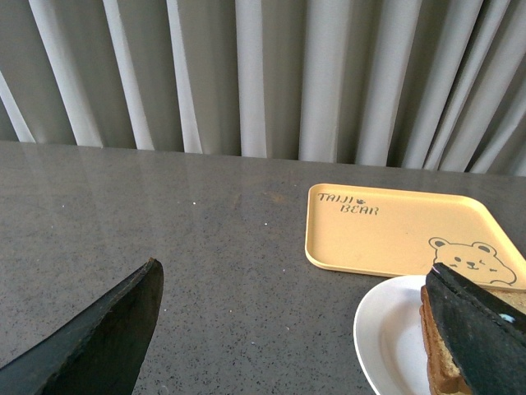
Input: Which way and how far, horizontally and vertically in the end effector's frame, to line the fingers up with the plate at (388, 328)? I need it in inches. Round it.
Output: Right by 5 in and down by 9 in.
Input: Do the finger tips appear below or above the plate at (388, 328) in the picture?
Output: Above.
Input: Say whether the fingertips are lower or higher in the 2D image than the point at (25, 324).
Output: Higher.
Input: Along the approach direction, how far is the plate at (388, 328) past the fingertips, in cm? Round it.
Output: About 16 cm.
